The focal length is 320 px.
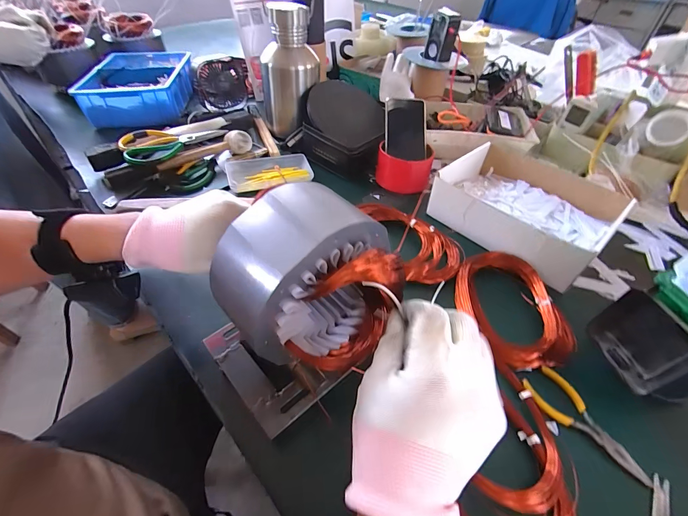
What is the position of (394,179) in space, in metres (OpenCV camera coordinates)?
(0.098, -0.152, 0.623)

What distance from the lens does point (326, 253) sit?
240mm

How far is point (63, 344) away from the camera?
4.168ft

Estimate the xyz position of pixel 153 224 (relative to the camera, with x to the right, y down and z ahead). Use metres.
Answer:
(-0.175, -0.031, 0.294)

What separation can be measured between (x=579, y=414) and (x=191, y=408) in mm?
547

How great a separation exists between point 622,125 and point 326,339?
72.6cm

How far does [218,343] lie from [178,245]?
0.399 feet

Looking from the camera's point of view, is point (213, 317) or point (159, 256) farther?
point (213, 317)

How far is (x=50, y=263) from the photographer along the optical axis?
303 mm

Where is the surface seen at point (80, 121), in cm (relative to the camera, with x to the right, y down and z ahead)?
(-65.0, -33.7, 79.3)

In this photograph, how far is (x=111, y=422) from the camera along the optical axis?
1.617ft

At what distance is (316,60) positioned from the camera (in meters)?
0.673

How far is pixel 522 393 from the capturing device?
1.130ft

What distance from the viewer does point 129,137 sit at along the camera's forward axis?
0.617 meters

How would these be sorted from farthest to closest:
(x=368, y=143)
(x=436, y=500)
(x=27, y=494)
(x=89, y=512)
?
(x=368, y=143) → (x=89, y=512) → (x=27, y=494) → (x=436, y=500)

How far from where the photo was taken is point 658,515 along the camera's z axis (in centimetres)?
28.1

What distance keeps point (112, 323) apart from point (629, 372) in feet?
4.543

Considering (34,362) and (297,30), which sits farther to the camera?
(34,362)

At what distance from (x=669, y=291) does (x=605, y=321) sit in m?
0.075

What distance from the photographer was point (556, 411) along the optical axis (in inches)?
13.22

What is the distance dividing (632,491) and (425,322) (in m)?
0.290

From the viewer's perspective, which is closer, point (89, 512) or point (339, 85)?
point (89, 512)

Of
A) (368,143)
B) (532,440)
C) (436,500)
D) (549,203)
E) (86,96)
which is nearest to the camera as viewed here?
(436,500)
